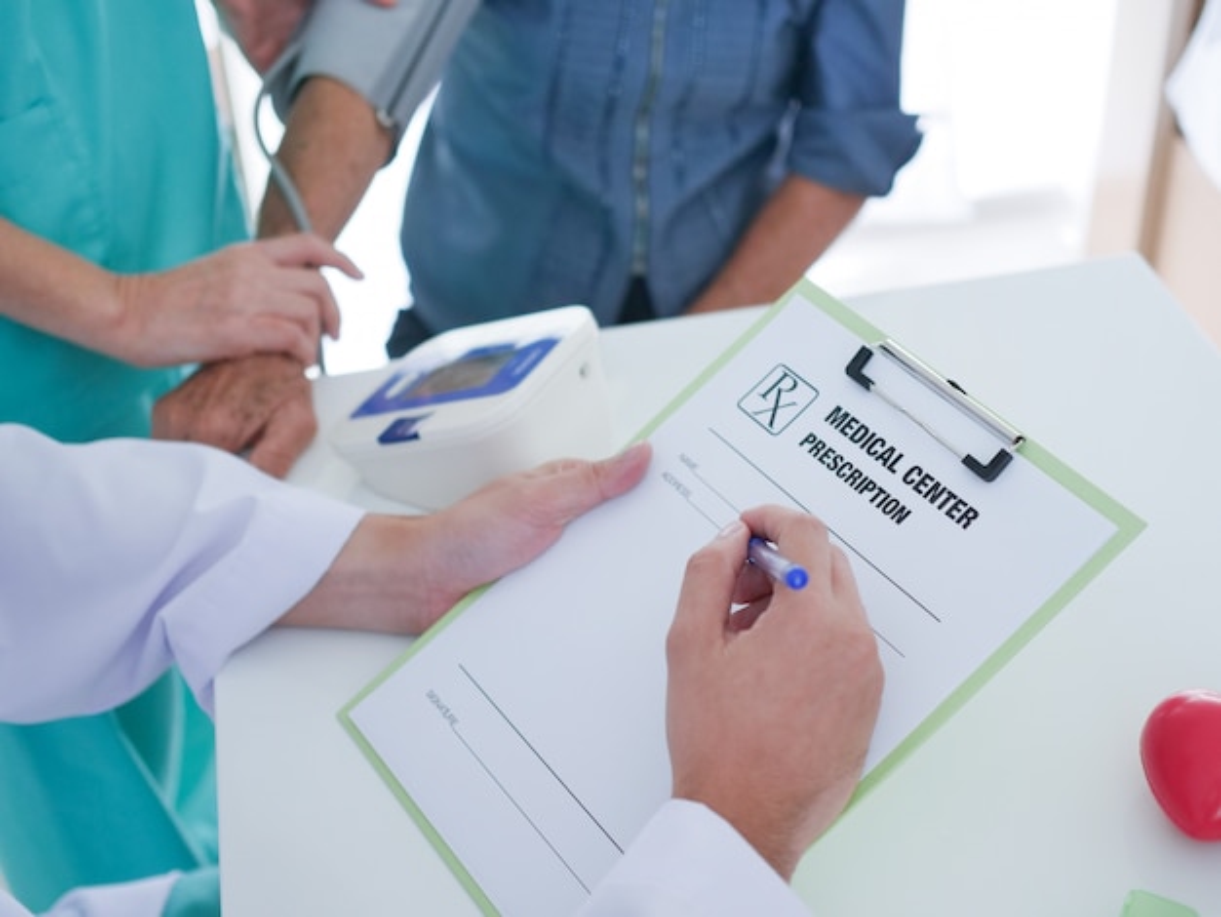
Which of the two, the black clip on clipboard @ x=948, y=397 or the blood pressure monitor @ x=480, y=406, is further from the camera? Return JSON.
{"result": "blood pressure monitor"}
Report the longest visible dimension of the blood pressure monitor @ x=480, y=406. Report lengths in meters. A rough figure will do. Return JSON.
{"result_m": 0.16}
